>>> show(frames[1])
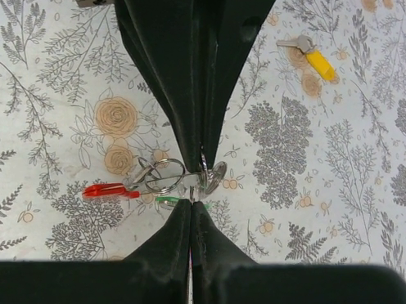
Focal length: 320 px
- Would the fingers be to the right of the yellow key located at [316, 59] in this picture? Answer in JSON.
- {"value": false}
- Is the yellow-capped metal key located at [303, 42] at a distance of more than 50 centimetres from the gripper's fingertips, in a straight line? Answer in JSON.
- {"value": false}
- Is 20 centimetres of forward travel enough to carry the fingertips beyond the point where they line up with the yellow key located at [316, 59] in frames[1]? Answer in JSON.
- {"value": false}
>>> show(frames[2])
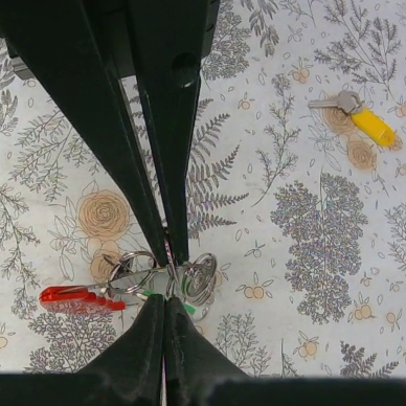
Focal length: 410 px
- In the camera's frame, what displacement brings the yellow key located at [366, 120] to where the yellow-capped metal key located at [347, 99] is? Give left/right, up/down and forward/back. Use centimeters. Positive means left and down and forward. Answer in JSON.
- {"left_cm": 1.6, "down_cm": -2.0, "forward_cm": 0.2}
